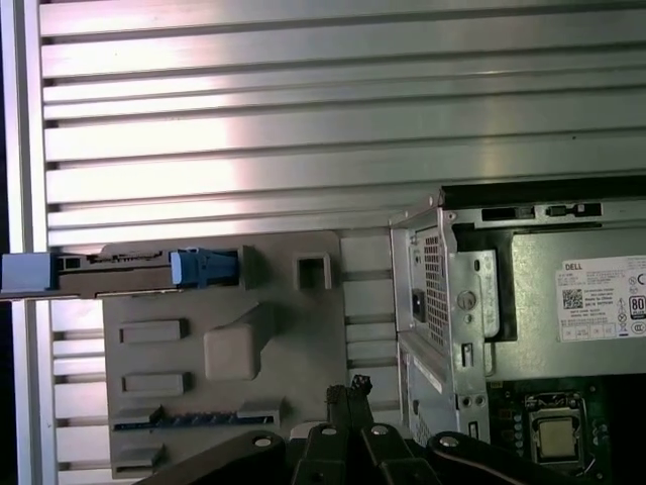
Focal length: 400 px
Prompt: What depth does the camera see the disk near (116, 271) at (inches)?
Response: around 8.4 inches

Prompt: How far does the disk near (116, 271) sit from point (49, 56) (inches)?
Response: around 11.5 inches

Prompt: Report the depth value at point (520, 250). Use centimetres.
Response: around 20.6 centimetres

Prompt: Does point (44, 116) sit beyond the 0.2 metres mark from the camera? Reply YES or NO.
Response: YES

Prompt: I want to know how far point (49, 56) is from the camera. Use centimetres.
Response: around 37.5 centimetres

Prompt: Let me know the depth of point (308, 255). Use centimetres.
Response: around 32.2 centimetres

